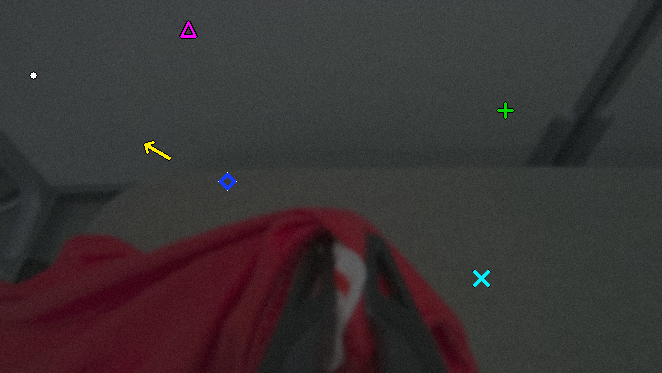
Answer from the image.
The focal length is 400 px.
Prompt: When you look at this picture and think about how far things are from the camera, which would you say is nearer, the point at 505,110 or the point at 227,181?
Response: The point at 227,181.

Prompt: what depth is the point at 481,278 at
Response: 32.4cm.

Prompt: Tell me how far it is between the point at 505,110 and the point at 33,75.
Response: 69.7cm.

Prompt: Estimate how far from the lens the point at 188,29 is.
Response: 52.4cm.

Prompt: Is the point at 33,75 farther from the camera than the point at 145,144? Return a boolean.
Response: False

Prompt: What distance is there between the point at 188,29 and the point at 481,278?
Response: 45.6cm.

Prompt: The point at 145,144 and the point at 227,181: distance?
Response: 32.9cm.

